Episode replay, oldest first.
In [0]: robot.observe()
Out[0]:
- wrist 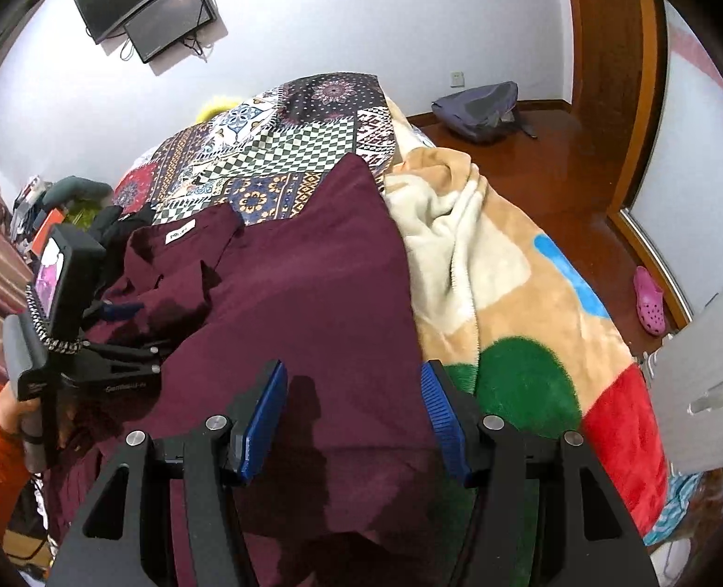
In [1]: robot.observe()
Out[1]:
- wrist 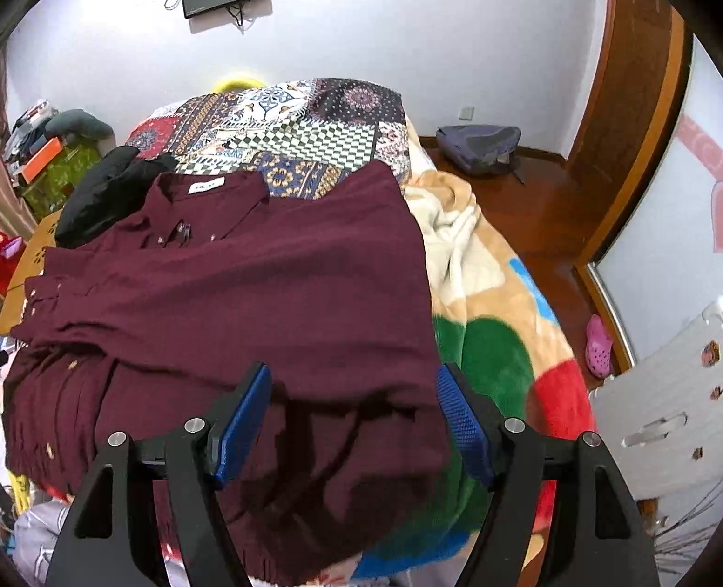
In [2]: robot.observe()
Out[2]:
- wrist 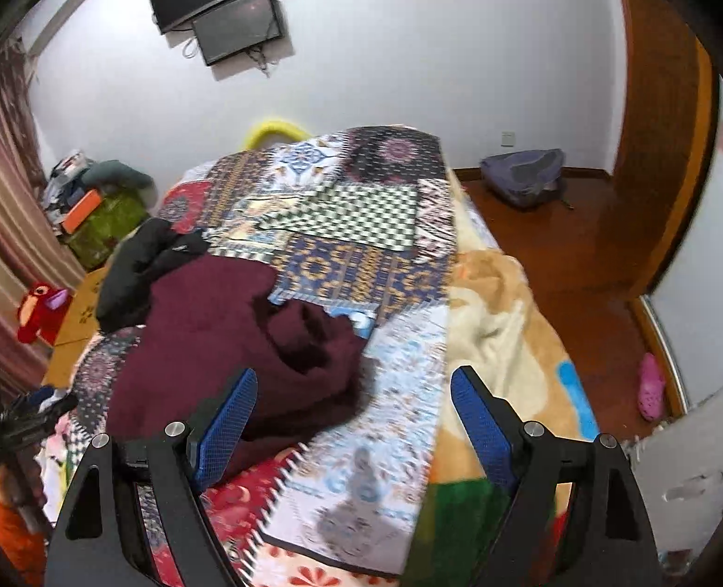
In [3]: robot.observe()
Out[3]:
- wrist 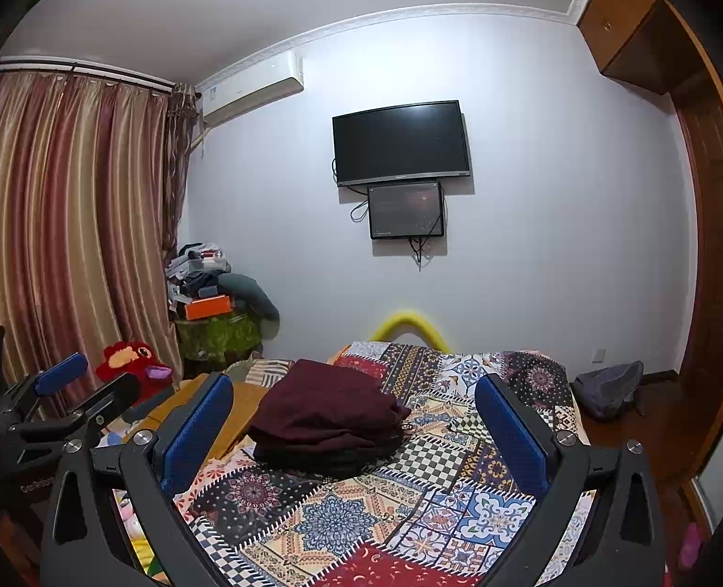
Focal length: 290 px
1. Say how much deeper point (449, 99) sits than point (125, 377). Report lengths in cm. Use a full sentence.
In this image, point (449, 99) is behind point (125, 377) by roughly 119.2 cm.
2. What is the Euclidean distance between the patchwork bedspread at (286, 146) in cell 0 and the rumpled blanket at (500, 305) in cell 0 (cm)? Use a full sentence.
The patchwork bedspread at (286, 146) in cell 0 and the rumpled blanket at (500, 305) in cell 0 are 48.3 cm apart.
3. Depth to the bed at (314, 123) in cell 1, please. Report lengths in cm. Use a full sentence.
The z-distance from the camera to the bed at (314, 123) in cell 1 is 56.3 cm.
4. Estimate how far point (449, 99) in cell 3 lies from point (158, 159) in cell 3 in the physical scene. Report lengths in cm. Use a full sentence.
Point (449, 99) in cell 3 lies at a distance from point (158, 159) in cell 3 of about 199.2 cm.
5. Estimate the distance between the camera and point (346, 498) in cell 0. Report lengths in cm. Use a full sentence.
Seen from the camera, point (346, 498) in cell 0 lies at a depth of 9.6 cm.
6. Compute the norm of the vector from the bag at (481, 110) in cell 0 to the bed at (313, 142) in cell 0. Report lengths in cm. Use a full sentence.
The bag at (481, 110) in cell 0 and the bed at (313, 142) in cell 0 are 105.2 cm apart.
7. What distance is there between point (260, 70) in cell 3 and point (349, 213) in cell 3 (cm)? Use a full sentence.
A straight line from point (260, 70) in cell 3 to point (349, 213) in cell 3 would be 123.1 cm long.
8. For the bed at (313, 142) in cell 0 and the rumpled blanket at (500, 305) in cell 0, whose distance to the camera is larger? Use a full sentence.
Depth comparison of the bed at (313, 142) in cell 0 and the rumpled blanket at (500, 305) in cell 0: the farther is the bed.
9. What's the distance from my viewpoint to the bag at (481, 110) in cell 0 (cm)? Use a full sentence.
By my estimate, the bag at (481, 110) in cell 0 is 106.7 cm from the camera.
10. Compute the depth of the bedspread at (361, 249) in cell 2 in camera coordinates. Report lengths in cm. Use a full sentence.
From the lens, the bedspread at (361, 249) in cell 2 is about 45.9 cm away.
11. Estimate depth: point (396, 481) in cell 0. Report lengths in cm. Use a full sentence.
Looking through the camera, point (396, 481) in cell 0 is about 10.0 cm away.
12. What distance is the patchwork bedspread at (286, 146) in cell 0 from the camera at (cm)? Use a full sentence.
The patchwork bedspread at (286, 146) in cell 0 has a depth from the camera of 48.5 cm.
